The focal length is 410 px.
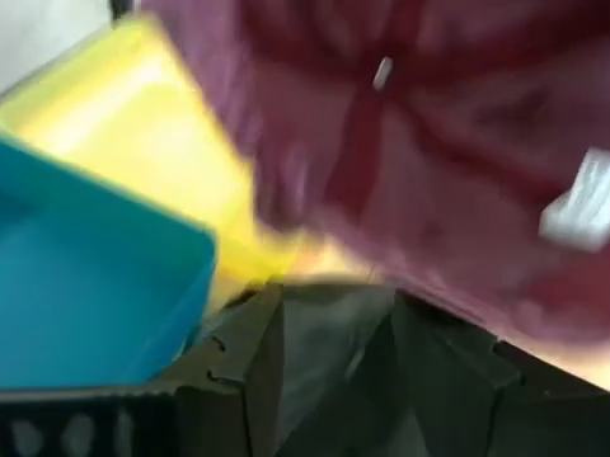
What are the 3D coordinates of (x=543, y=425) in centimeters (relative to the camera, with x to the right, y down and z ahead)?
(3.0, 2.5, 5.0)

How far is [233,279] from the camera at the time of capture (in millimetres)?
316

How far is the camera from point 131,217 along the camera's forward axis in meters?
0.292

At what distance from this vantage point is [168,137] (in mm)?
394

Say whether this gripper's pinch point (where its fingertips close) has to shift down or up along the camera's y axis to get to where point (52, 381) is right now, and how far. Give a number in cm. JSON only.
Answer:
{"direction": "down", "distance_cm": 7.7}

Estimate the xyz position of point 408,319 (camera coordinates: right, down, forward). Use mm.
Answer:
(23, 20, 92)

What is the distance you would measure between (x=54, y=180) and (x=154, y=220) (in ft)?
0.283

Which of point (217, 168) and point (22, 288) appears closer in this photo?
point (22, 288)

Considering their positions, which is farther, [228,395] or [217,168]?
[217,168]

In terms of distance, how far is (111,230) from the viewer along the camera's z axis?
0.316 metres

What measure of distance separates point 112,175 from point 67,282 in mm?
106

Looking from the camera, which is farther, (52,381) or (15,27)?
(15,27)

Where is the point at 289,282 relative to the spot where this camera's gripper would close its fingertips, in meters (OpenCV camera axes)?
(-0.022, 0.020, 0.197)

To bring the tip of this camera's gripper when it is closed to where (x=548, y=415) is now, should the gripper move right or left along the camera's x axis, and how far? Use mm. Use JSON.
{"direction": "right", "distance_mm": 19}

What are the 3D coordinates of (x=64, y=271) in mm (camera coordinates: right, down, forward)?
(-177, 31, 301)

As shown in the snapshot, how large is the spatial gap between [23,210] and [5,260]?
0.151 feet

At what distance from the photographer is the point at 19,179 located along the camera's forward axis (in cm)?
31.7

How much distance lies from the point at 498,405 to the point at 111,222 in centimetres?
30.6

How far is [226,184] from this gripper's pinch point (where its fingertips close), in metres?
0.280

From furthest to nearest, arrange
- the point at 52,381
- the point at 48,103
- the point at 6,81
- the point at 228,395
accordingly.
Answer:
the point at 6,81 → the point at 48,103 → the point at 52,381 → the point at 228,395

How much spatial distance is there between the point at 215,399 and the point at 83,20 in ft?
7.837

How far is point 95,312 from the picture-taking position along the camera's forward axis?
286 millimetres

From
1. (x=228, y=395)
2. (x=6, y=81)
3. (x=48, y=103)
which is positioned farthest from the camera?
(x=6, y=81)

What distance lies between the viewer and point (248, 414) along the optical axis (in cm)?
6.2

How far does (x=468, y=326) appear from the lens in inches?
3.16

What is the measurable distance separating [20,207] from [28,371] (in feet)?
0.445

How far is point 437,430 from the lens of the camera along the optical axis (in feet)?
0.260
